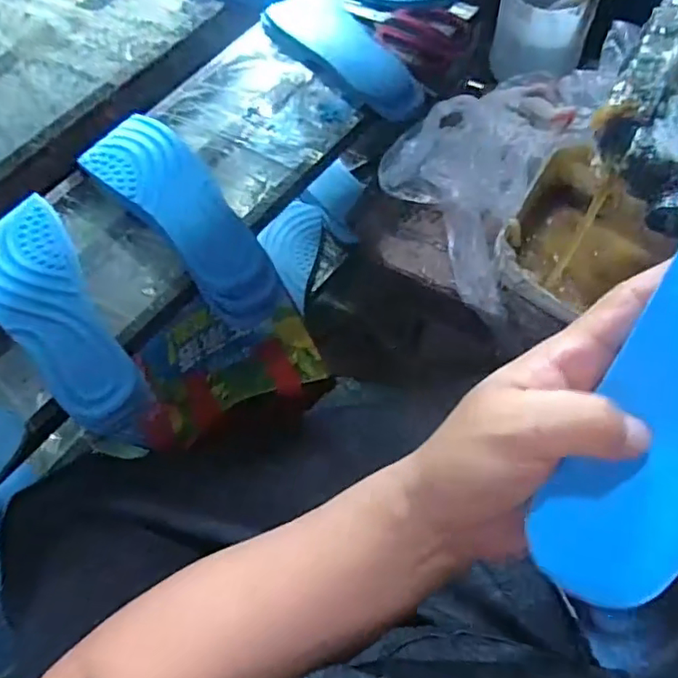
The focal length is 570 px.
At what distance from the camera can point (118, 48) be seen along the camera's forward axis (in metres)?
0.397

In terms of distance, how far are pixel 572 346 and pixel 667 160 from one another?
5.21 inches

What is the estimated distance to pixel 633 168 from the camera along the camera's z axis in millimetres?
306

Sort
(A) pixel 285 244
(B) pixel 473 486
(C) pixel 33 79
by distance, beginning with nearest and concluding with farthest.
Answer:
(B) pixel 473 486 < (C) pixel 33 79 < (A) pixel 285 244

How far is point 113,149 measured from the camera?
0.573 metres

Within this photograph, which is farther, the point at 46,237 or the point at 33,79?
the point at 46,237

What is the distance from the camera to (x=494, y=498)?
239mm

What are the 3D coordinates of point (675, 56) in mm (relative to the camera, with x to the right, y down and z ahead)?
(187, -155, 312)

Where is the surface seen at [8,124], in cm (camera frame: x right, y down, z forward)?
(-20.2, -13.1, 37.5)

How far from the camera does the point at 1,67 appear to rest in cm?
40.6

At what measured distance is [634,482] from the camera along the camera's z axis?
0.232m

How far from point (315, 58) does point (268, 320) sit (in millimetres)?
291

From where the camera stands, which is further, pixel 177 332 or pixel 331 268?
pixel 331 268

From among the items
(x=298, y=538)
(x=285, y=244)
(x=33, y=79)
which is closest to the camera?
(x=298, y=538)

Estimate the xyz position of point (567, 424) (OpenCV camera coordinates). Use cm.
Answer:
(9.3, 3.5, 22.3)

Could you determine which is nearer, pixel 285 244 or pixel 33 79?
pixel 33 79

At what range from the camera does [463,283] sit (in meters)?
0.492

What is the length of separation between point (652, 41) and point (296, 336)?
407 mm

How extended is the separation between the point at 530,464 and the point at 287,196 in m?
0.428

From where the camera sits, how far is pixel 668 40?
12.52 inches

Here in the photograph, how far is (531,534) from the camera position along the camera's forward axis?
0.757 feet

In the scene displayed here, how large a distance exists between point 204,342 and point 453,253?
263mm

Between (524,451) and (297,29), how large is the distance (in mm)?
580
